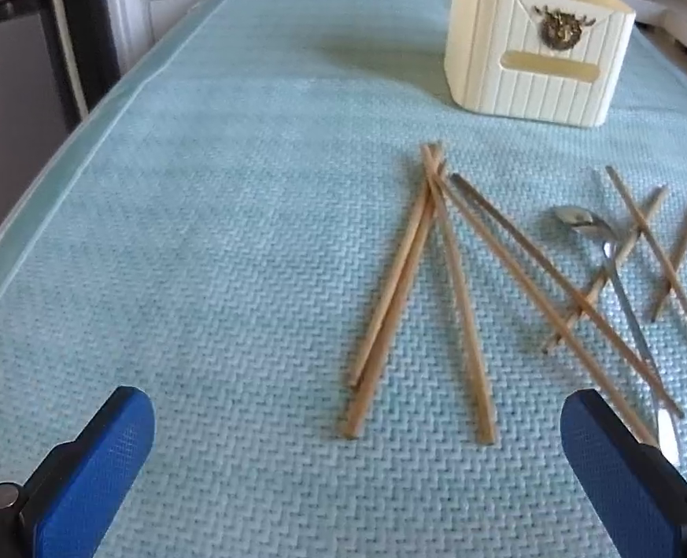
Query: Estimate the camera's range to the chopsticks located at (464, 307). Measure in centimetres.
Result: 26.1 cm
Query: What's the camera-distance offset of the point at (393, 33) beyond the point at (139, 229) (centimetres)?
Result: 26.1 cm
Query: Work out how far the teal mat located at (201, 283) is from the camera's viewpoint. Measure in centimetres.
Result: 27.7 cm
Query: How far into the scene is the point at (426, 417), counting from the camera (centimetres)?
Result: 22.0 cm
